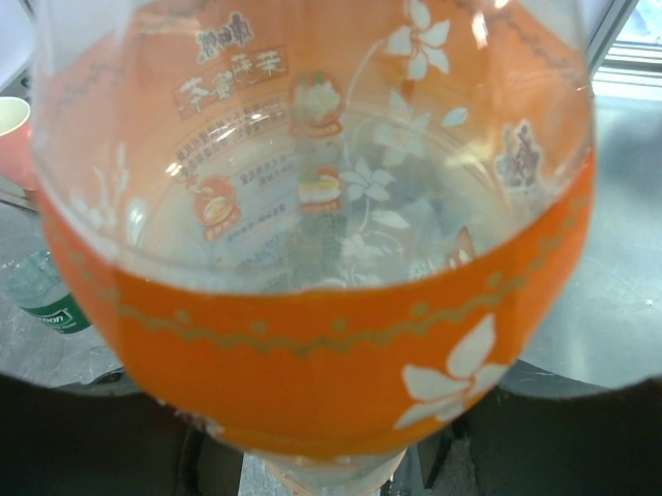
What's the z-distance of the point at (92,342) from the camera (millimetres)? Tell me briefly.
Relative to the camera, the point at (92,342) sits at a depth of 436 millimeters.

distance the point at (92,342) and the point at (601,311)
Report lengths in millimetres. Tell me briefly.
The distance separating the point at (92,342) and the point at (601,311) is roughly 578 millimeters.

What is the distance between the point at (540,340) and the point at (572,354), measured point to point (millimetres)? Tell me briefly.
The distance separating the point at (540,340) and the point at (572,354) is roughly 35 millimeters.

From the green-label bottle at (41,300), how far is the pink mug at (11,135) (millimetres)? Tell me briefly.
The distance from the green-label bottle at (41,300) to the pink mug at (11,135) is 268 millimeters.

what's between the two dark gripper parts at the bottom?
the lower part of the big cup

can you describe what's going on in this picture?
A clear plastic cup with orange and white floral decoration fills most of the view, seen up close between dark gripper parts. Behind it is a shiny grey surface, with a pinkish cup and a clear bottle off to the left. There's a bright window area at the top right.

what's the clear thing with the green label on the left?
It's a clear plastic bottle, only partly in view.

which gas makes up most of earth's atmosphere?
nitrogen

